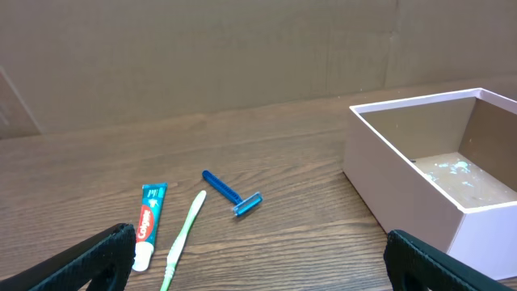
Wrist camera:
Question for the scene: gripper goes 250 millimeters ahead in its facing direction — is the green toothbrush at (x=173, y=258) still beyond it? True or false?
False
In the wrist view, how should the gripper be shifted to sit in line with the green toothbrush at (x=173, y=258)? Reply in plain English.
About 92 millimeters to the left and 159 millimeters down.
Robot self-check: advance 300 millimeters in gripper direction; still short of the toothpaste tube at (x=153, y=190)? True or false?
False
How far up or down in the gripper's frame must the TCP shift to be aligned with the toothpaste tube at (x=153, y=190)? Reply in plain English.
The gripper's vertical error to the toothpaste tube at (x=153, y=190), expressed in its own frame, is 147 millimeters down.
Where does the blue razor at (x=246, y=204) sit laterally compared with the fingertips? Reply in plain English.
Best guess: 15 millimeters to the left.
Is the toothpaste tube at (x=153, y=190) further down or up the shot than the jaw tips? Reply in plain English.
In the shot, the toothpaste tube at (x=153, y=190) appears further up.
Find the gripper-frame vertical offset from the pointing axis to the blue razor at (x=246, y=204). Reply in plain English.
The up/down move of the end effector in its own frame that lines it up with the blue razor at (x=246, y=204) is 137 millimeters down.
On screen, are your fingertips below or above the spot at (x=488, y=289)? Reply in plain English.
In the photo, the fingertips are above the spot at (x=488, y=289).
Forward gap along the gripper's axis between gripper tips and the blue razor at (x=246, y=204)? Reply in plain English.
Estimated 190 millimeters.
